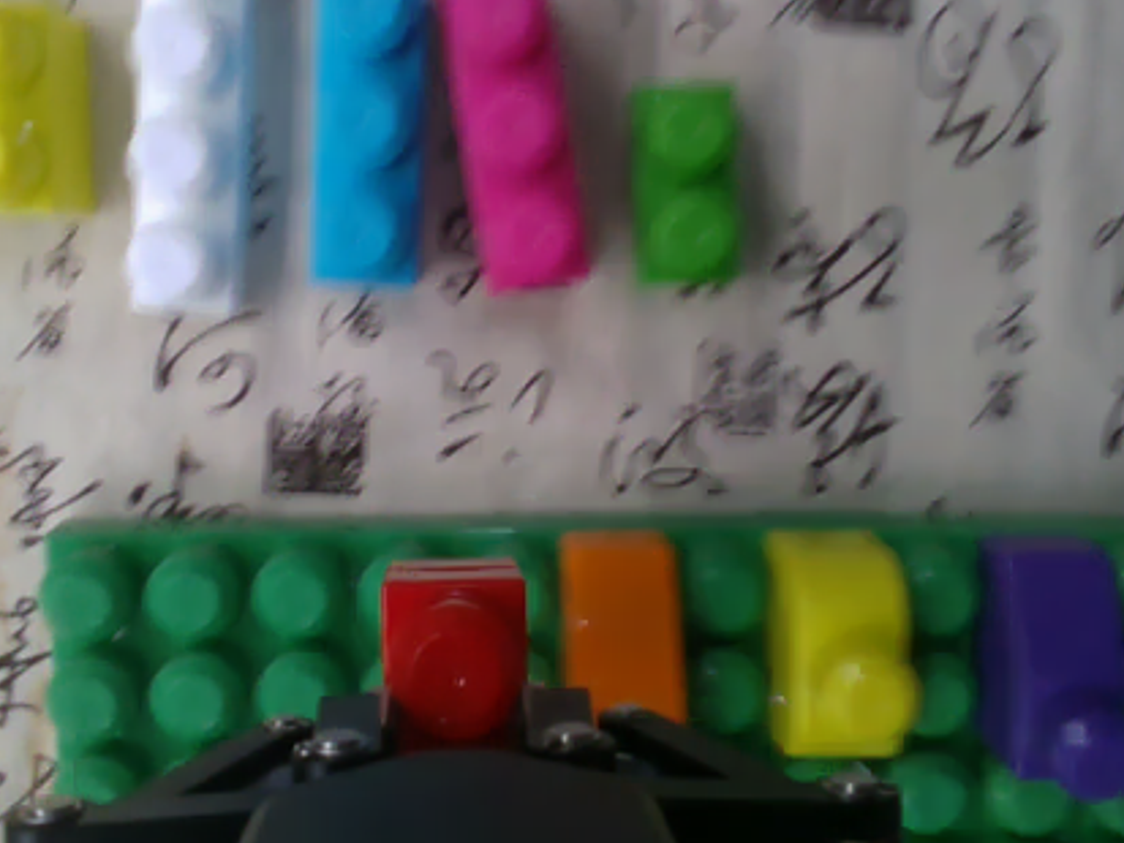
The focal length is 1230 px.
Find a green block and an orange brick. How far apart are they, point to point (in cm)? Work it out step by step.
Green block: at (689, 221), depth: about 35.6 cm
Orange brick: at (616, 561), depth: about 35.6 cm
Gap in the image plane: about 10.1 cm
Depth gap = 35.6 - 35.6 = 0.0 cm
Straight-line distance = sqrt(gap in the image plane^2 + depth gap^2) = sqrt(10.1^2 + 0.0^2) = 10.1 cm
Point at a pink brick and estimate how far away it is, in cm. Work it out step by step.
Location: (502, 50)
Edges: (457, 136), (567, 118)
Apparent size = sqrt((567 - 457)^2 + (136 - 118)^2) = 111 px
True size: about 3.2 cm
Distance from the camera = focal length * true size / apparent size = 1230 * 3.2 / 111 = 35.5 cm
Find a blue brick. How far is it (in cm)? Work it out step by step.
Location: (368, 159)
Edges: (317, 121), (423, 123)
Apparent size = sqrt((423 - 317)^2 + (123 - 121)^2) = 106 px
True size: about 2.9 cm
Distance from the camera = focal length * true size / apparent size = 1230 * 2.9 / 106 = 33.7 cm
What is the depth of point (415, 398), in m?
0.396
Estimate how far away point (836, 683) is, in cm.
33.5
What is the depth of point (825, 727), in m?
0.343
